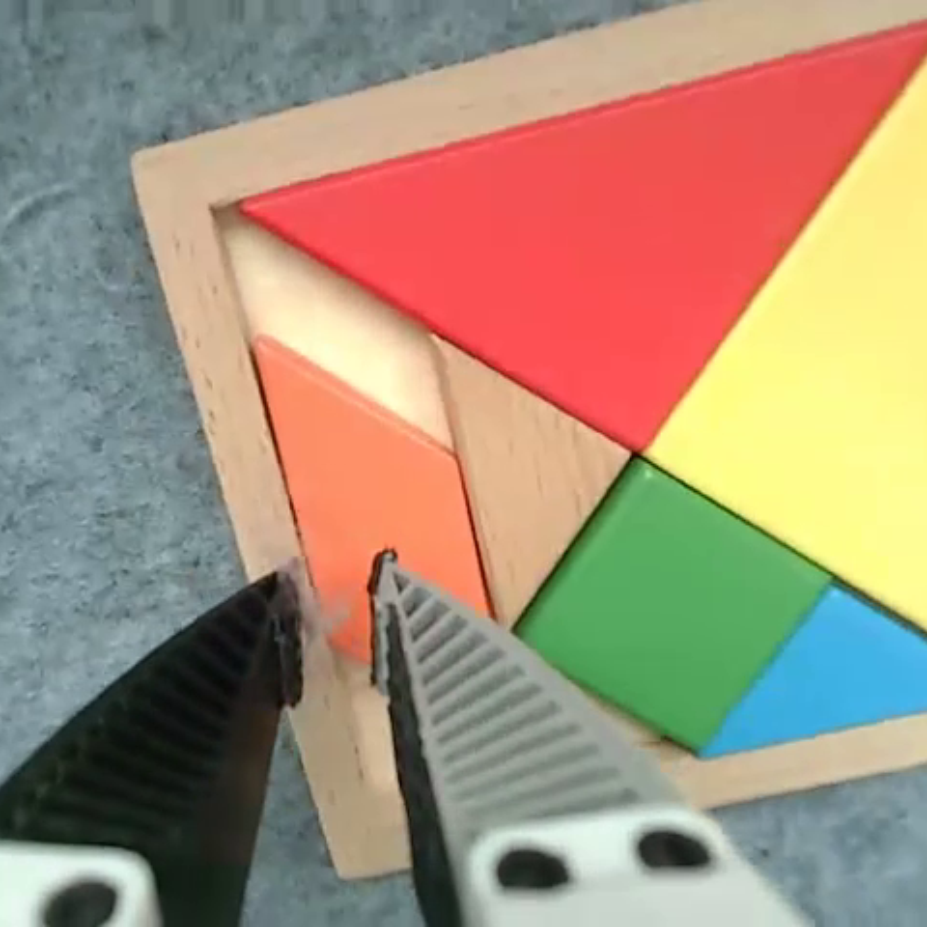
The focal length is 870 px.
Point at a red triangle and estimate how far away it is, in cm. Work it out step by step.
Position in the image: (589, 250)
Edges: (588, 111), (667, 415)
Span in the image = sqrt((667 - 588)^2 + (415 - 111)^2) = 314 px
True span: about 4.3 cm
Distance from the camera = focal length * true span / span in the image = 870 * 4.3 / 314 = 11.9 cm
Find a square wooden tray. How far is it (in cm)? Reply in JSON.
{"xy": [190, 182], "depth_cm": 12.0}
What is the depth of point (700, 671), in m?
0.134
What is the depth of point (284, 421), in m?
0.127
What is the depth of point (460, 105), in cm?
11.7
